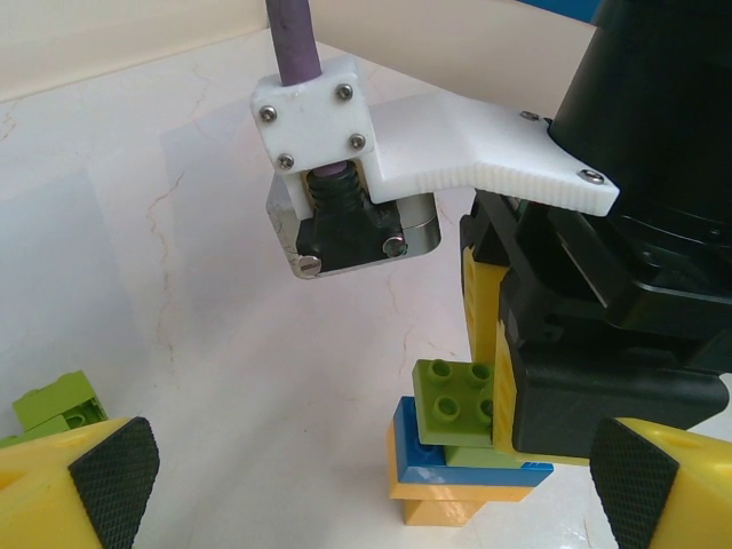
How far back from the lens is the lime brick at (455, 400)? Tell me briefly. Close to 16.4cm.
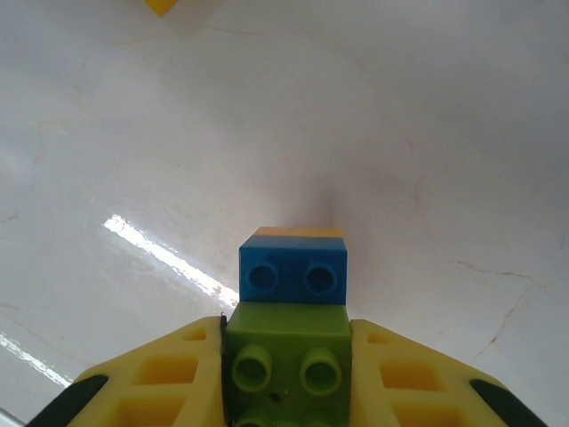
How far back from the lens is the blue brick at (293, 276)? Tell me briefly. Close to 9.8cm.
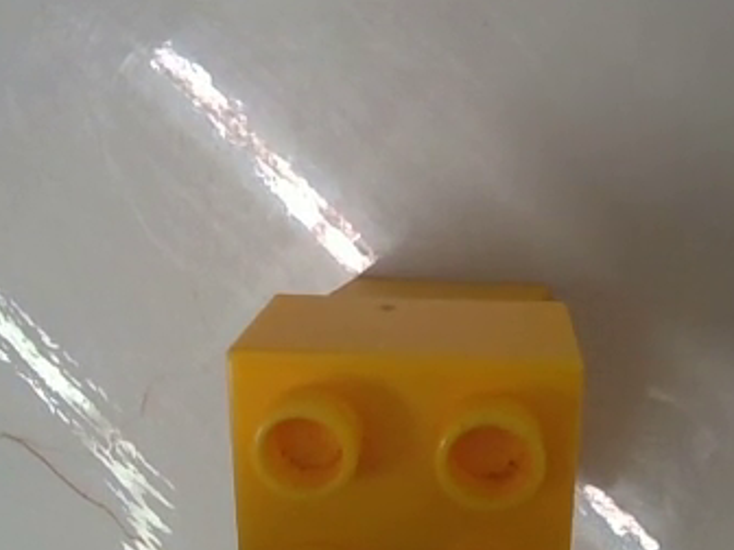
How far back from the lens is the studded orange lego brick at (407, 417)? Tell me briefly. Close to 7.5cm.
